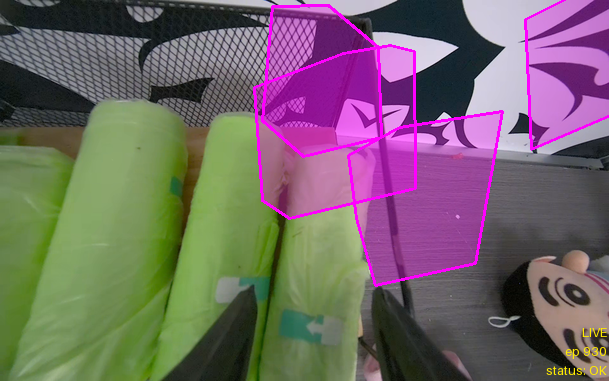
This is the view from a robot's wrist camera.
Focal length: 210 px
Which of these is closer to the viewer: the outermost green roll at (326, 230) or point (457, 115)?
The outermost green roll at (326, 230)
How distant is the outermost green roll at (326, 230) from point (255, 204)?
1.5 inches
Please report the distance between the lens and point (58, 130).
5.9 inches
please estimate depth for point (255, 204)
4.4 inches
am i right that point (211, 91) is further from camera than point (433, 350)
Yes
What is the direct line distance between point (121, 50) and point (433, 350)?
14.8 inches
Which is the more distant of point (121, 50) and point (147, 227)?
Point (121, 50)
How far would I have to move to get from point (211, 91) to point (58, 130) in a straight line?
7.3 inches
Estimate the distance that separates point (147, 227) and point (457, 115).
17.1 inches
